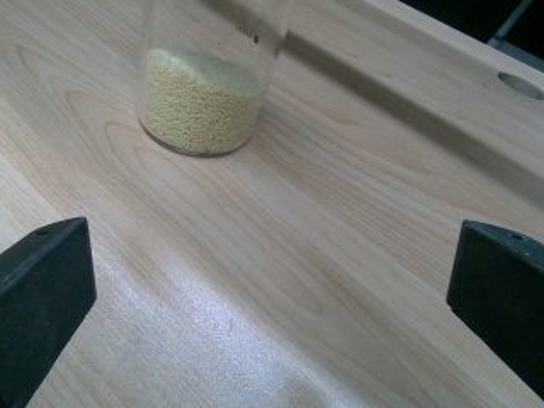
Q: Could you work out the distance between the jar seen at (206, 84) and point (96, 247)?
A: 74mm
Q: camera to point (300, 38) distance pls
A: 301mm
Q: Tell me how far into the scene the jar seen at (206, 84) sits, measured from the camera.
A: 143mm
Q: Tell me the distance from the viewpoint to point (89, 102).
A: 170mm
Q: Is it point (89, 294) or point (19, 60) that's closer to the camera?
A: Point (89, 294)
Q: What distance is point (255, 85) from the camera at?
A: 154mm
Q: Estimate depth: point (272, 352).
A: 118mm
Q: Report the depth value at point (96, 247).
A: 122mm
